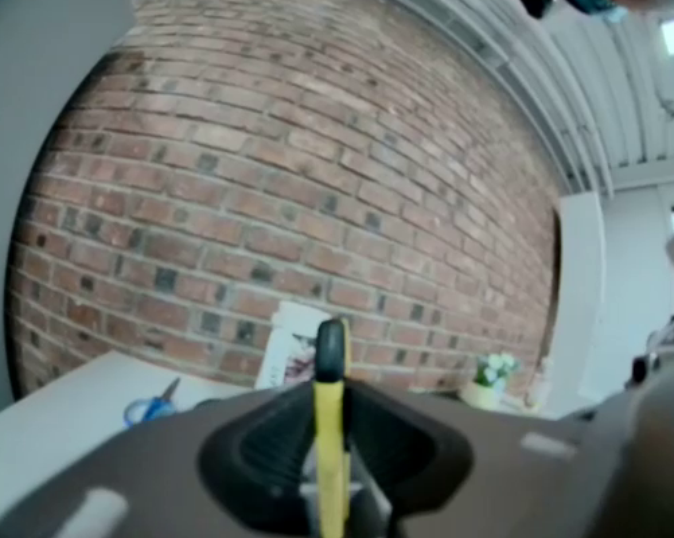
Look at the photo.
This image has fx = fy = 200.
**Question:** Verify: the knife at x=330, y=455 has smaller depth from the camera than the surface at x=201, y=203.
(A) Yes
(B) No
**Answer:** A

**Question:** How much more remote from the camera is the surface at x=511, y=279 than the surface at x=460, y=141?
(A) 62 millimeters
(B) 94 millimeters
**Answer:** B

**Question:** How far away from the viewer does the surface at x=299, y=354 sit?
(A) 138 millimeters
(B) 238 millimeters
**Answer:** B

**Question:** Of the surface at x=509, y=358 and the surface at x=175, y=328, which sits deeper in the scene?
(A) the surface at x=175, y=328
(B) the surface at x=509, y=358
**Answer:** B

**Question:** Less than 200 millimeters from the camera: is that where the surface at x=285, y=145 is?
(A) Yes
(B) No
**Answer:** B

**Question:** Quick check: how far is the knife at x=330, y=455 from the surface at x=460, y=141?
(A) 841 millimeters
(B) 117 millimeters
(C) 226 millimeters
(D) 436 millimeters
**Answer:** A

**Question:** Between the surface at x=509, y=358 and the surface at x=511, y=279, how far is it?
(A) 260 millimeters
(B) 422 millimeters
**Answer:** B

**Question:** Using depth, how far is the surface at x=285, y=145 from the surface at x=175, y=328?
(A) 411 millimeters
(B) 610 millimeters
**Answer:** A

